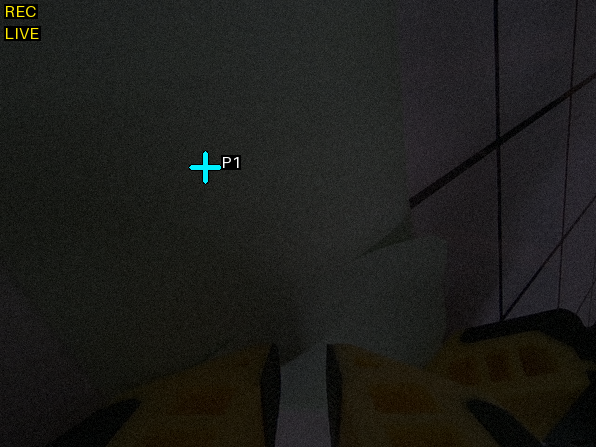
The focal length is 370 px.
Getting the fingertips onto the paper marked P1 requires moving 0.8 in left, 1.9 in up and 0.1 in forward.
